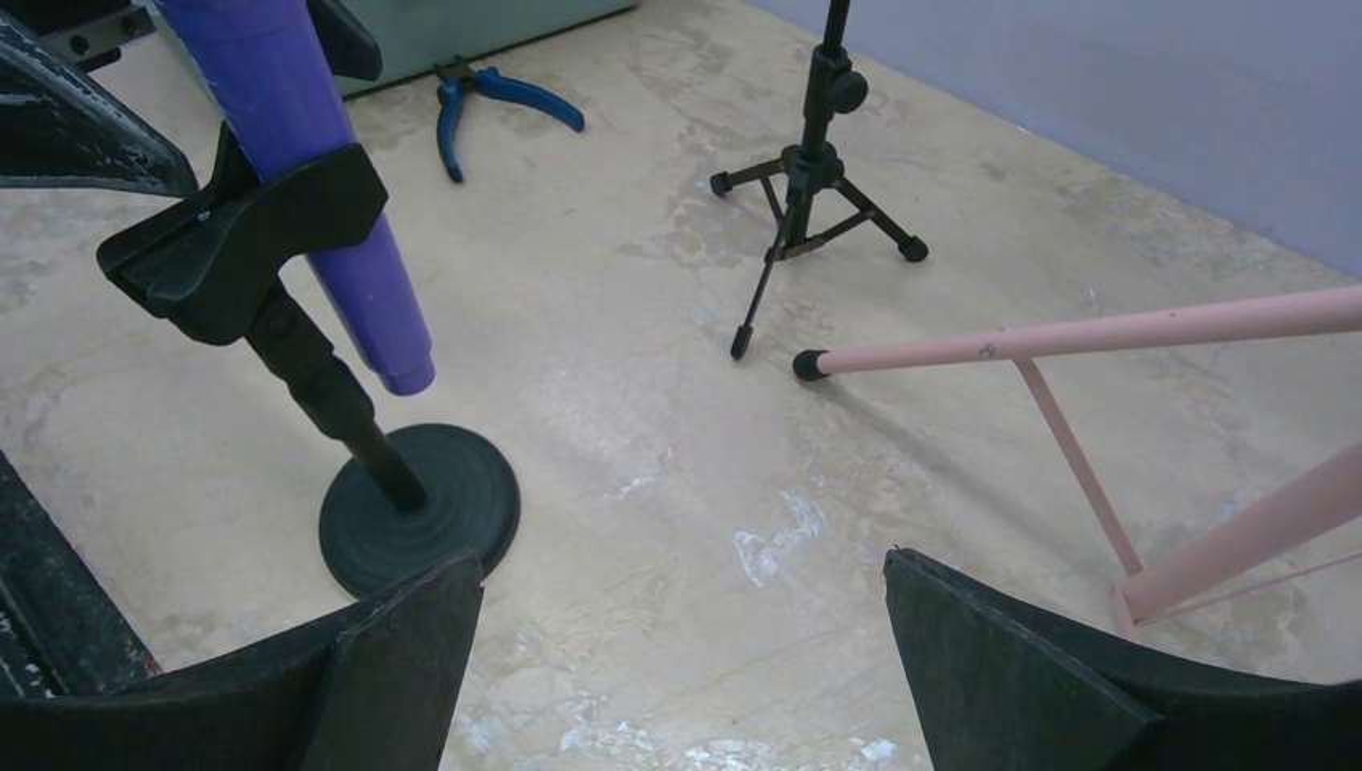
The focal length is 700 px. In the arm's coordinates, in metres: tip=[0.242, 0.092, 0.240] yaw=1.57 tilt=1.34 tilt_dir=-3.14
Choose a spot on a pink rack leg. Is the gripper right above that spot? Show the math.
Pink rack leg: at (1313, 505)
Where the gripper would land: (688, 738)
Offset right in the picture ≈ 0.211 m
Offset up in the picture ≈ 0.045 m
Picture right, in the arm's axes = (cos(yaw), sin(yaw)) = (cos(1.57), sin(1.57)) = (0.001, 1.000)
Picture up, in the arm's axes = (-sin(yaw), cos(yaw)) = (-1.000, 0.001)
Move = offset right · picture right + offset up · picture up = 0.211 · (0.001, 1.000) + 0.045 · (-1.000, 0.001) = (-0.045, 0.211) m
Goal = tip + move = (0.242, 0.092) + (-0.045, 0.211) = (0.197, 0.303) m
Length of the move = √((-0.045)² + 0.211²) = 0.216 m
Lined up (within 0.02 m)? 0.216 ≥ 0.02, so no
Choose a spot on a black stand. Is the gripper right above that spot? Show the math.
Black stand: at (810, 167)
Where the gripper would land: (688, 738)
Offset right in the picture ≈ 0.077 m
Offset up in the picture ≈ 0.299 m
Picture right, in the arm's axes = (cos(yaw), sin(yaw)) = (cos(1.57), sin(1.57)) = (0.001, 1.000)
Picture up, in the arm's axes = (-sin(yaw), cos(yaw)) = (-1.000, 0.001)
Move = offset right · picture right + offset up · picture up = 0.077 · (0.001, 1.000) + 0.299 · (-1.000, 0.001) = (-0.299, 0.077) m
Goal = tip + move = (0.242, 0.092) + (-0.299, 0.077) = (-0.057, 0.169) m
Length of the move = √((-0.299)² + 0.077²) = 0.309 m
Lined up (within 0.02 m)? 0.309 ≥ 0.02, so no
